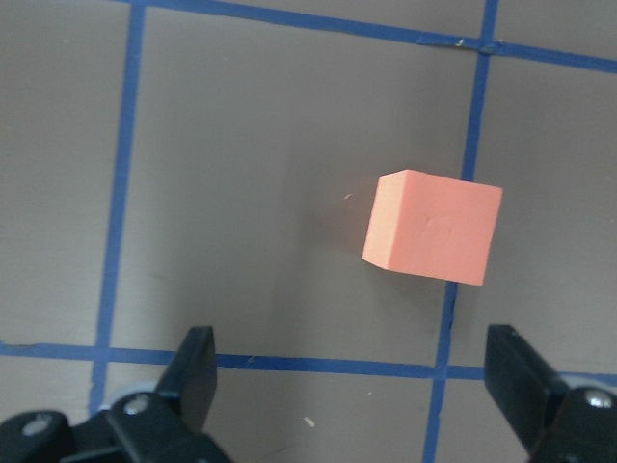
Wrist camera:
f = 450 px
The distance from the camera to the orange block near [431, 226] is 26.5 cm.
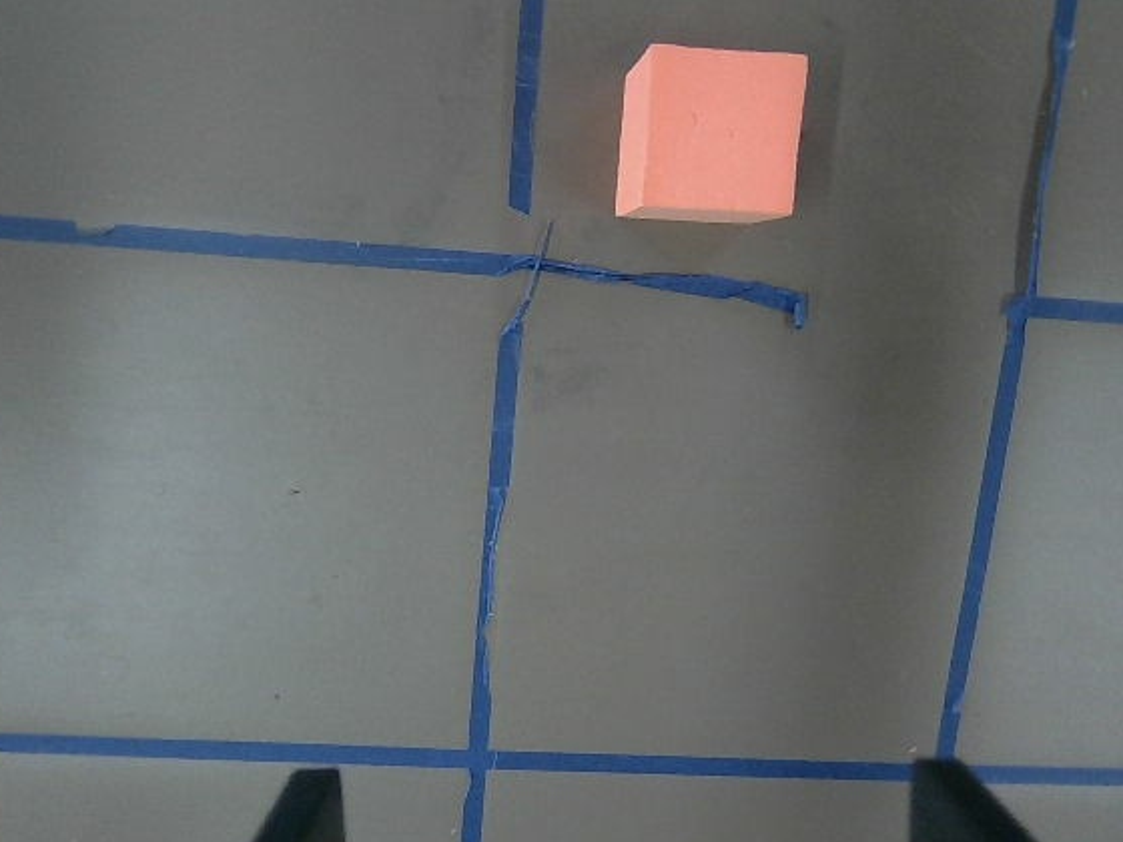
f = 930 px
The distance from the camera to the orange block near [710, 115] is 35.4 cm.
